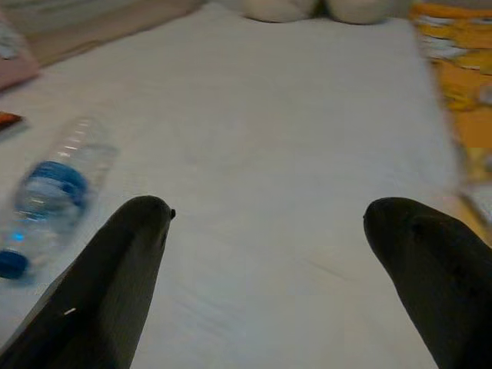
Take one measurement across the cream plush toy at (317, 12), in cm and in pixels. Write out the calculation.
Physical size ≈ 44.3 cm
Opposite edges: (244, 12), (389, 12)
Apparent size = 389 - 244 = 145 px
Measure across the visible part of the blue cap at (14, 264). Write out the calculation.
Physical size ≈ 2.4 cm
Opposite edges: (14, 251), (14, 278)
Apparent size = 278 - 251 = 27 px
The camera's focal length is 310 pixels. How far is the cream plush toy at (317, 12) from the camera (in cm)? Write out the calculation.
Depth = focal length * physical size / apparent size = 310 * 44.3 / 145 = 94.7 cm
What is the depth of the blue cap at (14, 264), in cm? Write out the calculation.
Depth = focal length * physical size / apparent size = 310 * 2.4 / 27 = 27.6 cm
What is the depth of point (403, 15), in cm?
99.2
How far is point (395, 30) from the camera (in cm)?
86.3
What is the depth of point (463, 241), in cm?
6.7
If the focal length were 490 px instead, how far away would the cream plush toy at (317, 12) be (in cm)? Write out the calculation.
Depth = focal length * physical size / apparent size = 490 * 44.3 / 145 = 149.7 cm
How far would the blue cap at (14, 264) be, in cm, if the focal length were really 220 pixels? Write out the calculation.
Depth = focal length * physical size / apparent size = 220 * 2.4 / 27 = 19.6 cm
